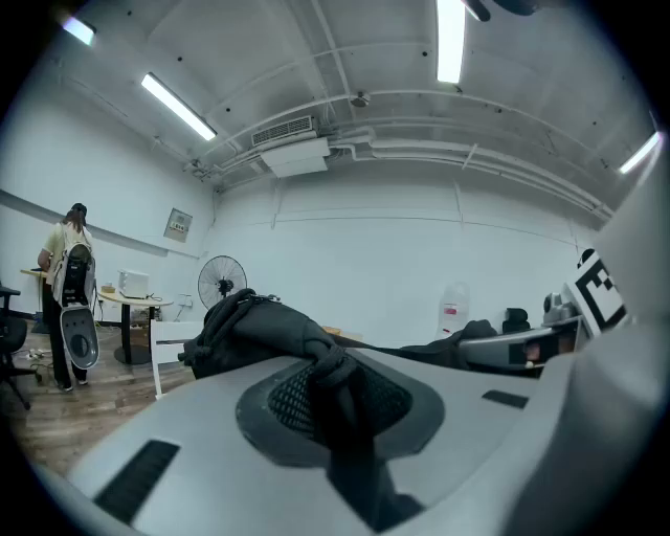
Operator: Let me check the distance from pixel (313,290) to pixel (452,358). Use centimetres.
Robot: about 193.6 cm
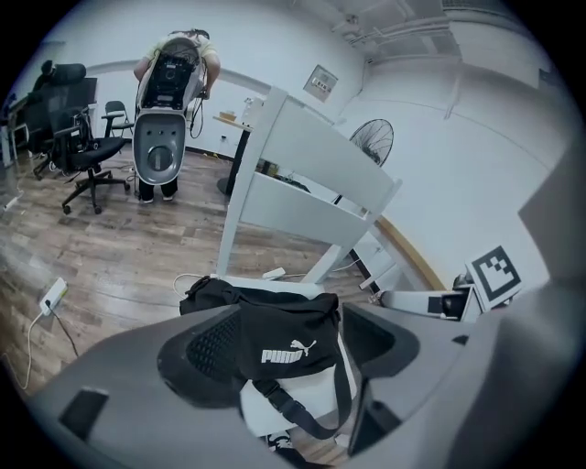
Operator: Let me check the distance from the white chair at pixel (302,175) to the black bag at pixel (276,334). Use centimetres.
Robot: about 28.3 cm
